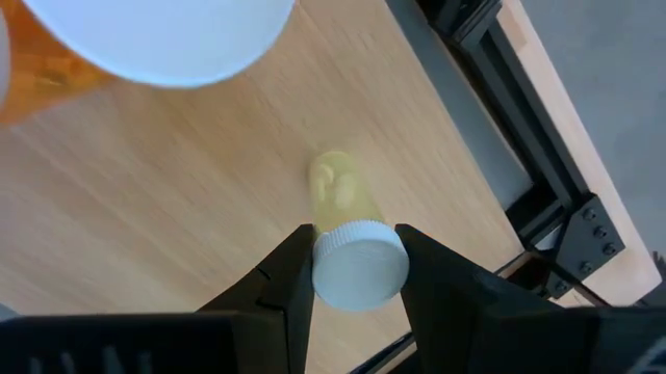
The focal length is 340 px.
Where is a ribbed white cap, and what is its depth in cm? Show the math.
Pixel: (361, 260)
Edges: (313, 265), (408, 265)
Span in pixels = 408 - 313 = 95 px
Physical span: about 2.5 cm
Distance from the camera = focal length * physical span / span in pixels = 340 * 2.5 / 95 = 8.9 cm
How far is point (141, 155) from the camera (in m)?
0.126
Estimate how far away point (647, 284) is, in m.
0.288
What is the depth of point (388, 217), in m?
0.158
